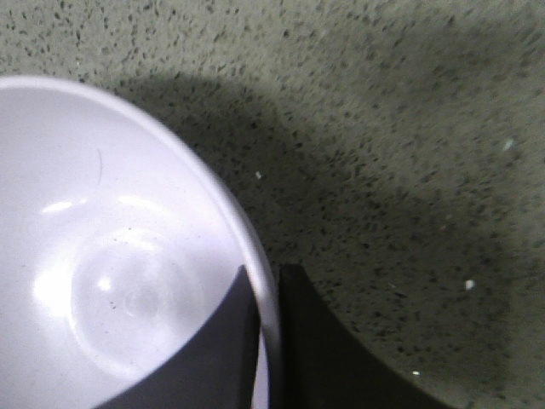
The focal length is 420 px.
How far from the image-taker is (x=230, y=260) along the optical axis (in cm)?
13.4

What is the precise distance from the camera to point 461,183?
0.509 ft

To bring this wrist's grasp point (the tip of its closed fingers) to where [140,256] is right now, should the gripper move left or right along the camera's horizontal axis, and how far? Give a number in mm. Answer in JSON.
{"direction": "left", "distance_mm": 47}

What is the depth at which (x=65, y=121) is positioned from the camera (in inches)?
5.01

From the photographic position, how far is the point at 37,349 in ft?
0.495

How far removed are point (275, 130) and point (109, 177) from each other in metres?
0.062

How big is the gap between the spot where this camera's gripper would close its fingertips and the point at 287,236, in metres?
0.041

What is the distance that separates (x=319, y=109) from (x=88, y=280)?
0.346ft

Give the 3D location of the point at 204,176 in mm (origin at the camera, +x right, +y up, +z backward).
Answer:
(-17, 4, -108)

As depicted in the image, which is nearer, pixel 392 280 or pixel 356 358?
pixel 356 358

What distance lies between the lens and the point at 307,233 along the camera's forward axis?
159 mm

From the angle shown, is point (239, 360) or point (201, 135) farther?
point (201, 135)

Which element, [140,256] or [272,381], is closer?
[272,381]

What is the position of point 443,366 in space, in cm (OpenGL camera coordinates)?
(6.1, -6.3, -15.3)

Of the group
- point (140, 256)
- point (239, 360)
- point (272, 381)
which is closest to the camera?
point (239, 360)

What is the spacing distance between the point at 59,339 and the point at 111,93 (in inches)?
3.68

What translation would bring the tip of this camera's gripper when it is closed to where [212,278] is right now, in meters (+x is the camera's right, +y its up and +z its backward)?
(-0.020, 0.001, -0.020)

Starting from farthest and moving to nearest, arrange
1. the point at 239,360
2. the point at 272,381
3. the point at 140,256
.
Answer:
1. the point at 140,256
2. the point at 272,381
3. the point at 239,360

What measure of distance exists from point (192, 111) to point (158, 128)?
56mm

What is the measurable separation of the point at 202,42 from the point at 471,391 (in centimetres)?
16.2

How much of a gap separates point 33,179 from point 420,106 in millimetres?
138

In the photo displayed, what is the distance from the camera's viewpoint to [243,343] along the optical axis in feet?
0.255

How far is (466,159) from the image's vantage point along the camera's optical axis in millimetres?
155

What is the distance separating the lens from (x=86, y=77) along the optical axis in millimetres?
167

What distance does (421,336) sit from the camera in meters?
0.154

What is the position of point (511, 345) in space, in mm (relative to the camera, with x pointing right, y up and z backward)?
(85, -55, -152)

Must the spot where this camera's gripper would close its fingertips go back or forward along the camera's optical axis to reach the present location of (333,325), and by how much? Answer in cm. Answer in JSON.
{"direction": "back", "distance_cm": 3.5}
